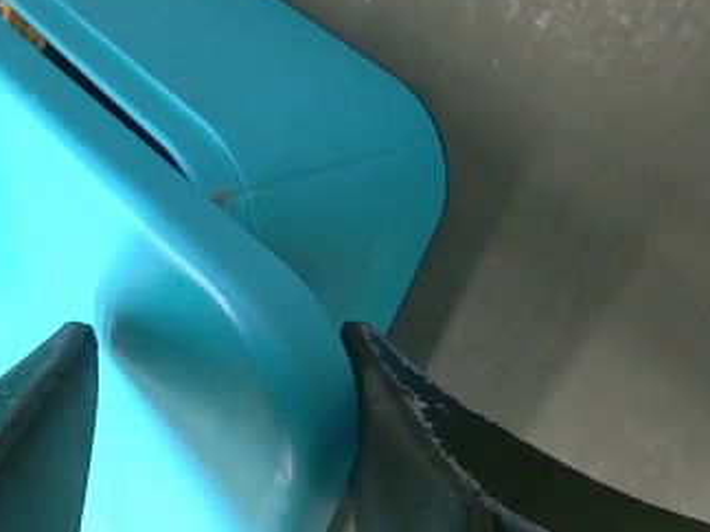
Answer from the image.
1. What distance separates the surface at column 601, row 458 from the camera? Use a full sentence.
The distance from the camera to the surface at column 601, row 458 is 17 cm.
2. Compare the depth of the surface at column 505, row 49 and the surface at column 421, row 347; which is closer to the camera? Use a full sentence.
When the surface at column 505, row 49 and the surface at column 421, row 347 are compared by distance to the camera, the closer is the surface at column 505, row 49.
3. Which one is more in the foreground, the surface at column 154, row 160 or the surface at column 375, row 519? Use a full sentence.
Of the surface at column 154, row 160 and the surface at column 375, row 519, the shallower in depth is the surface at column 375, row 519.
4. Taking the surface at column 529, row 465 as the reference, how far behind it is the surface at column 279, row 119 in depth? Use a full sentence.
The additional distance from the camera to the surface at column 279, row 119, beyond the surface at column 529, row 465, is 6 cm.
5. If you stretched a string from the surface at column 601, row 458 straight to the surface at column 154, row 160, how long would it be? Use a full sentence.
The estimated distance from the surface at column 154, row 160 to the surface at column 601, row 458 is 10 cm.
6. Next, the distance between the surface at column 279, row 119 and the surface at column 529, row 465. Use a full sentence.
As the crow flies, the surface at column 279, row 119 to the surface at column 529, row 465 is 8 cm.
